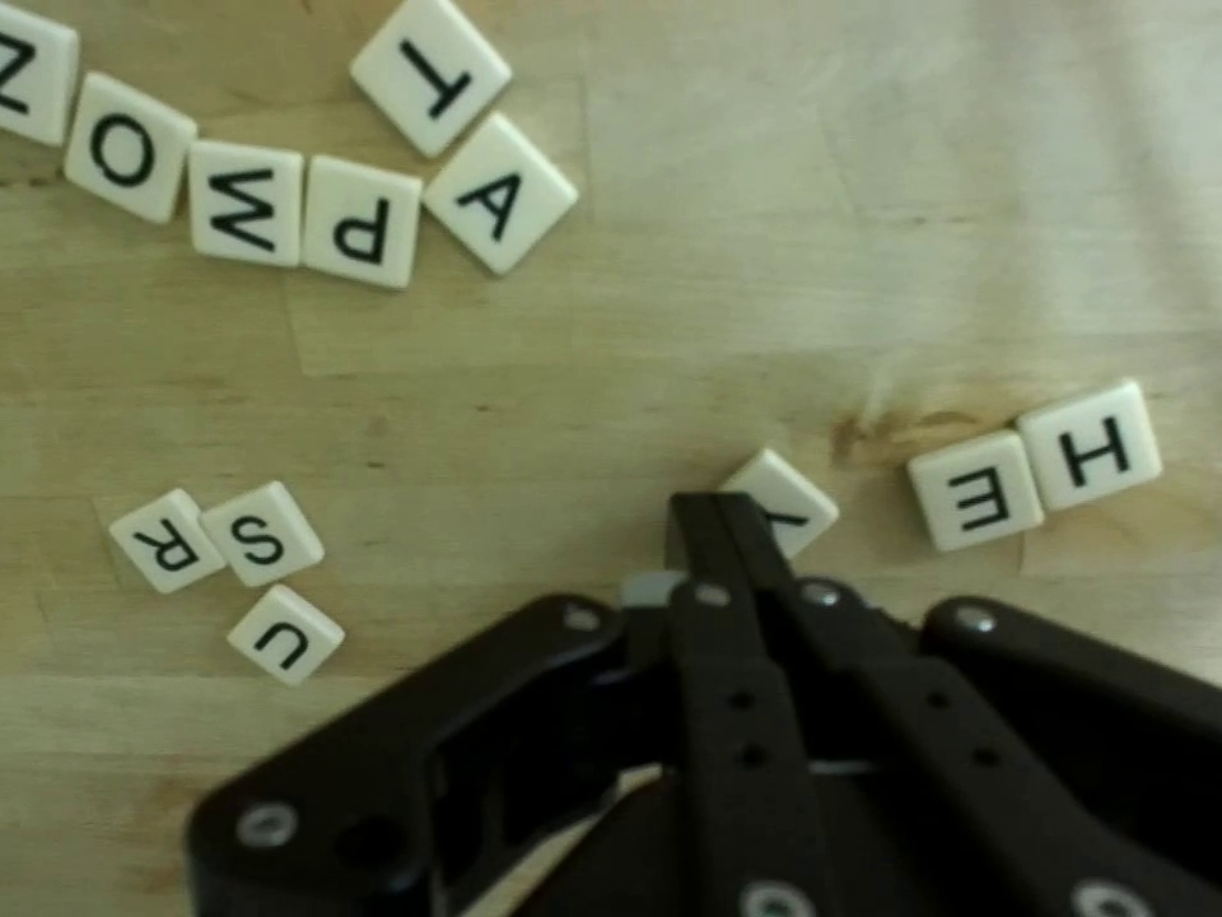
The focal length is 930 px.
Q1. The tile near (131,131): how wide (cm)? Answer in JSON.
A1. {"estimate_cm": 1.9}

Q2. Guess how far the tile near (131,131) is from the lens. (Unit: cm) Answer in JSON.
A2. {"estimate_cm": 15.2}

